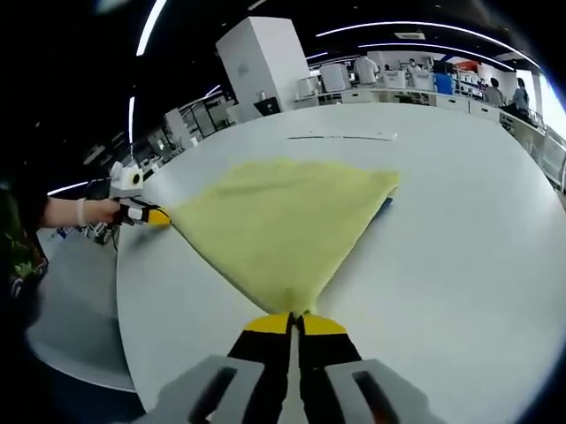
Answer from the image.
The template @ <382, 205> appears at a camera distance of 18.4 centimetres.
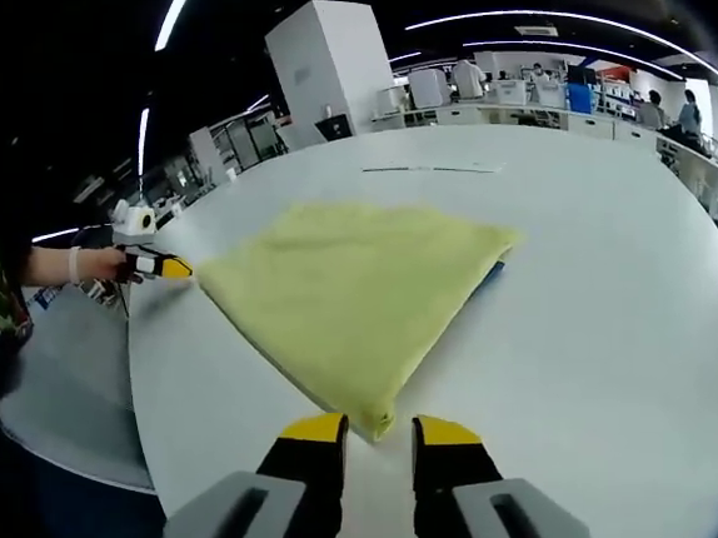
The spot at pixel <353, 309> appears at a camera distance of 19.4 centimetres.
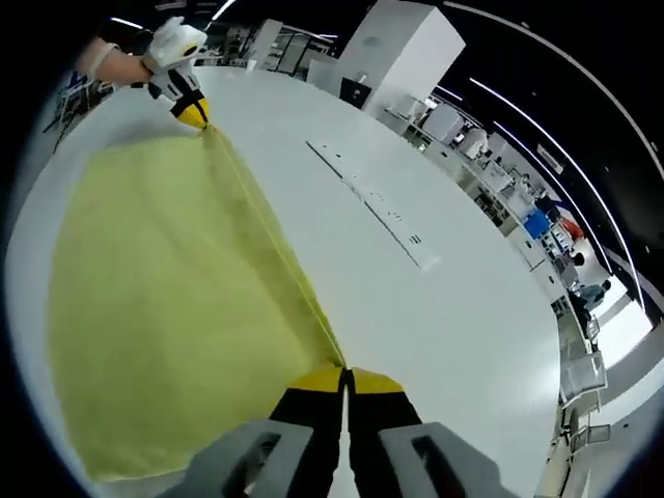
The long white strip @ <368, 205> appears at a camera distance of 28.4 centimetres.
